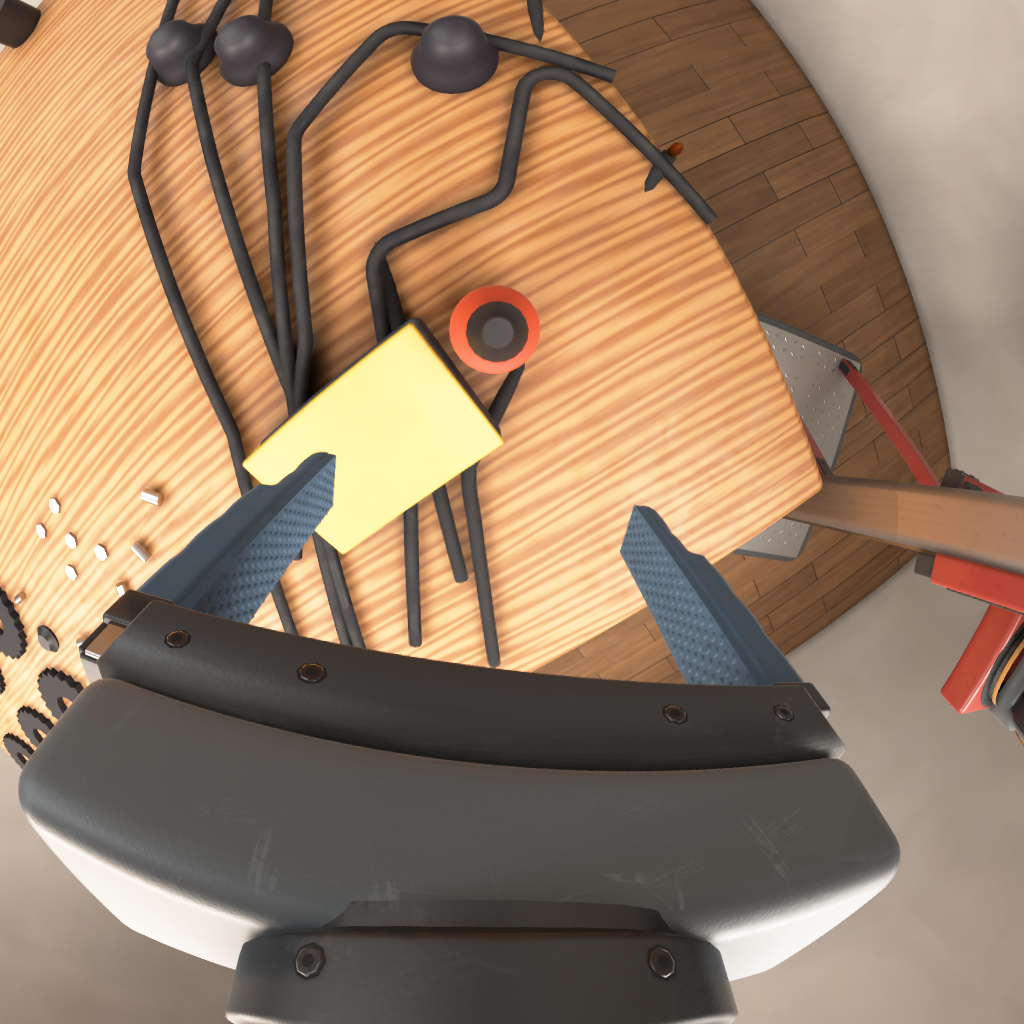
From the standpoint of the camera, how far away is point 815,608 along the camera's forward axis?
1.523m

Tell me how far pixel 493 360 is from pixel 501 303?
33mm

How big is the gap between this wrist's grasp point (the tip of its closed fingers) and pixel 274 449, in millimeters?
276

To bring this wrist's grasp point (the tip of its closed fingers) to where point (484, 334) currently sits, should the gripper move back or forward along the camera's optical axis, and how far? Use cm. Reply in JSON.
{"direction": "forward", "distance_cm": 4.0}

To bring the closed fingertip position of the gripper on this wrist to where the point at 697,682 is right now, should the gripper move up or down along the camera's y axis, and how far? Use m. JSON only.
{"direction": "down", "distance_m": 0.052}

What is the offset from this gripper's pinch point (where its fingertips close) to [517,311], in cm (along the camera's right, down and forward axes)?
(1.5, -11.0, 5.3)

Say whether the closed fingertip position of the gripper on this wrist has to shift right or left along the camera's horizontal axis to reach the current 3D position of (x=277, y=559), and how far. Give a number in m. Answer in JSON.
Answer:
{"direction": "left", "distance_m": 0.060}

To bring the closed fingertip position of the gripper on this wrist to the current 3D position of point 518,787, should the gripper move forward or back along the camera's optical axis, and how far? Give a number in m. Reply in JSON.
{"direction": "back", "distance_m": 0.153}

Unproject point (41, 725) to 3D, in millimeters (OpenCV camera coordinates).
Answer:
(-1005, 456, 630)

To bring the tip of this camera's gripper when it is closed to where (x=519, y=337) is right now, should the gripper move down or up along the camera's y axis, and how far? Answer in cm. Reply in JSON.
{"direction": "up", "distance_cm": 9.4}

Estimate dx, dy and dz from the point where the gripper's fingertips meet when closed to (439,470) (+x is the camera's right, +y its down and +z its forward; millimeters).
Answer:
(-54, -35, 236)

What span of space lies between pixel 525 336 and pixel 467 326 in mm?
33

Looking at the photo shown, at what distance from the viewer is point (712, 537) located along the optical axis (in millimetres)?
543

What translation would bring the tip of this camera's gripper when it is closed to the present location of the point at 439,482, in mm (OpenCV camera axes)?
(-55, -24, 244)

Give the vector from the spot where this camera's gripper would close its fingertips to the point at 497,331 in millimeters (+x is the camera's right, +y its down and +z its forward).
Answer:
(5, -92, 40)

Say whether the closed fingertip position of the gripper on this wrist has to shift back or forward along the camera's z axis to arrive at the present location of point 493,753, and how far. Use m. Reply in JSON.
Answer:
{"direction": "back", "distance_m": 0.147}

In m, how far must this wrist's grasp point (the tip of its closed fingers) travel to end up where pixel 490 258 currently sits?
0.316

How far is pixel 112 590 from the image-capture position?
0.532 meters

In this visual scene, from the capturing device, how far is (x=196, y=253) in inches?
15.30

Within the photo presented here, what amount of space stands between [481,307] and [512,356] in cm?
3.3
